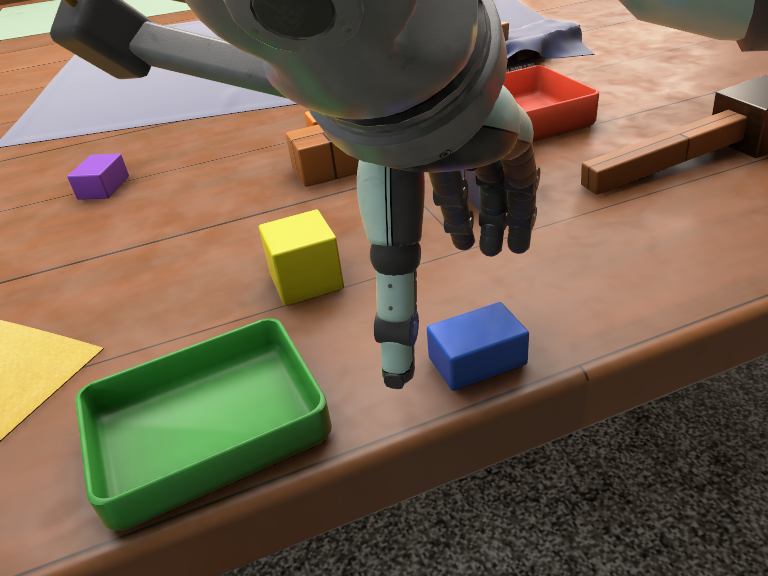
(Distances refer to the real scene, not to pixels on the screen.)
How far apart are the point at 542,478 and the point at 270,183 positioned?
0.839 meters

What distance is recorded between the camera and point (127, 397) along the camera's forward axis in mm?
363

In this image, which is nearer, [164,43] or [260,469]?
[164,43]

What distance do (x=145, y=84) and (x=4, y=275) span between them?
473 millimetres

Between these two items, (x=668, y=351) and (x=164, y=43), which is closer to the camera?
(x=164, y=43)

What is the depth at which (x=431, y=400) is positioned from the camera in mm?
349

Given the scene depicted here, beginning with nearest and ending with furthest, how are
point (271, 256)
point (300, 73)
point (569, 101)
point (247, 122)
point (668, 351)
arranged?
point (300, 73)
point (668, 351)
point (271, 256)
point (569, 101)
point (247, 122)

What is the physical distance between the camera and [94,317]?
17.45 inches

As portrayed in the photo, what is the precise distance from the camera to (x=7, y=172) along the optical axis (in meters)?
0.673

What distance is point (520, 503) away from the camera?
112.7 centimetres

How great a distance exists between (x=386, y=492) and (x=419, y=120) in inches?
8.88

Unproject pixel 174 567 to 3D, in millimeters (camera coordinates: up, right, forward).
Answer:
(-139, -104, 308)

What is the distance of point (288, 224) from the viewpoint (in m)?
0.435

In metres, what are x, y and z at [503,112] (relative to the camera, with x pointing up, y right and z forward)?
(0.060, 0.041, 0.211)

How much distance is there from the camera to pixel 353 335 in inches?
15.75

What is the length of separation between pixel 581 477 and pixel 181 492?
1010 mm

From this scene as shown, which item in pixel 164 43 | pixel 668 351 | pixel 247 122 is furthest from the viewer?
pixel 247 122

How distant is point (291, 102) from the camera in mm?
762

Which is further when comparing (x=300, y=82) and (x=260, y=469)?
(x=260, y=469)

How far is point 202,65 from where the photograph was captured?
19.1cm

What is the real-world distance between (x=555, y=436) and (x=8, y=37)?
52.35 inches

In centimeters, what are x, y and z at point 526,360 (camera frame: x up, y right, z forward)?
(-4.2, 8.3, 36.0)

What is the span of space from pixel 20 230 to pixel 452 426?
0.449m
